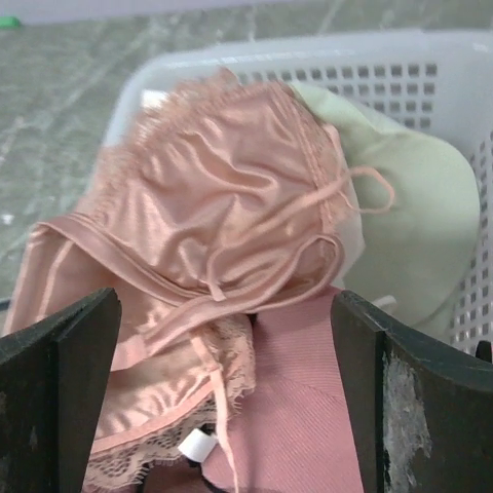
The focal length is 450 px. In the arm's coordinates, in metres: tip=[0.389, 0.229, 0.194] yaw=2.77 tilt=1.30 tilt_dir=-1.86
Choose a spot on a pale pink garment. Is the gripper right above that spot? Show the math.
Pale pink garment: pixel (290, 431)
Spot straight below the gripper: (287, 356)
Gap right in the image ≈ 0.000 m
Gap up in the image ≈ -0.039 m
Image right, in the arm's axes = (cos(yaw), sin(yaw)) = (cos(2.77), sin(2.77)) = (-0.932, 0.363)
Image up, in the arm's axes = (-sin(yaw), cos(yaw)) = (-0.363, -0.932)
Move = gap right × image right + gap up × image up = 0.000 × (-0.932, 0.363) + (-0.039) × (-0.363, -0.932) = (0.014, 0.036) m
Goal = tip + move = (0.389, 0.229) + (0.014, 0.036) = (0.403, 0.265) m
Distance to move = √(0.014² + 0.036²) = 0.039 m
Lined up (within 0.02 m)? 0.039 ≥ 0.02, so no
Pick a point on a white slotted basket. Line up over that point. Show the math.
White slotted basket: pixel (453, 81)
Spot straight below the gripper: (287, 356)
Gap right in the image ≈ 0.113 m
Gap up in the image ≈ 0.162 m
Image right, in the arm's axes = (cos(yaw), sin(yaw)) = (cos(2.77), sin(2.77)) = (-0.932, 0.363)
Image up, in the arm's axes = (-sin(yaw), cos(yaw)) = (-0.363, -0.932)
Move = gap right × image right + gap up × image up = 0.113 × (-0.932, 0.363) + 0.162 × (-0.363, -0.932) = (-0.164, -0.110) m
Goal = tip + move = (0.389, 0.229) + (-0.164, -0.110) = (0.225, 0.119) m
Distance to move = √((-0.164)² + (-0.110)²) = 0.197 m
Lined up to begin with (within 0.02 m)? 0.197 ≥ 0.02, so no
